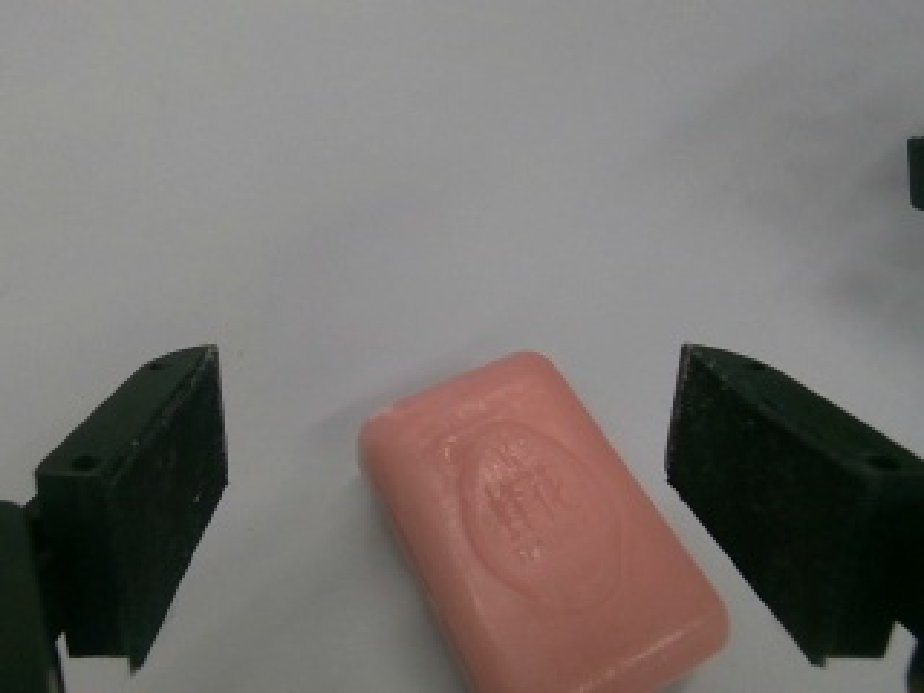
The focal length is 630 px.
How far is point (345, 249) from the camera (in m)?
0.21
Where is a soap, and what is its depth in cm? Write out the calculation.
Location: (544, 521)
Edges: (428, 602), (638, 487)
Size in pixels = √((638 − 428)² + (602 − 487)²) = 239 px
Actual size ≈ 5.2 cm
Distance from the camera = focal length × actual size ÷ size in pixels = 630 × 5.2 ÷ 239 = 13.7 cm
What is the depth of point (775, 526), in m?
0.08
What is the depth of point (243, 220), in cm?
21.5
